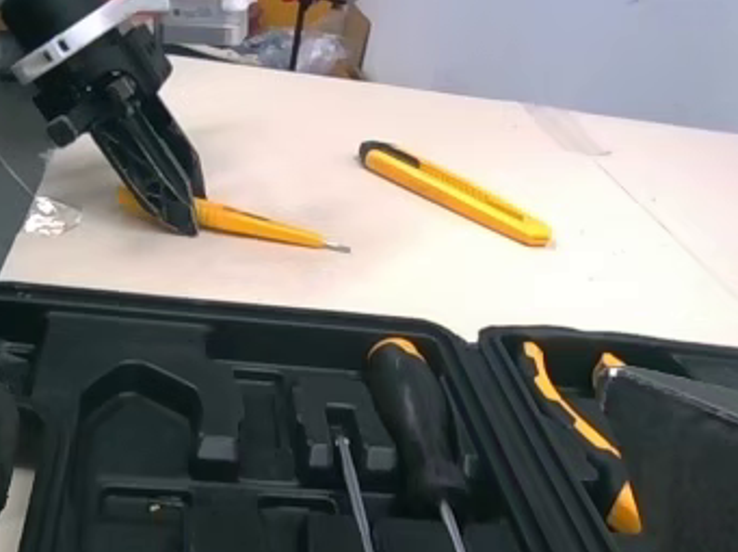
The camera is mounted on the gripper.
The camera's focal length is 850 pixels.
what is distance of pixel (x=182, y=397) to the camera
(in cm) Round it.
29 centimetres
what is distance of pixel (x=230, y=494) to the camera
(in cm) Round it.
26 centimetres
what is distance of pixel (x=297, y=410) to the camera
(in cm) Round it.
29 centimetres
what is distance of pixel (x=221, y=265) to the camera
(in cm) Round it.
41 centimetres
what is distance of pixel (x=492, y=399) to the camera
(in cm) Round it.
31 centimetres
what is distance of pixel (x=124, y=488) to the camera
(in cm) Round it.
25 centimetres
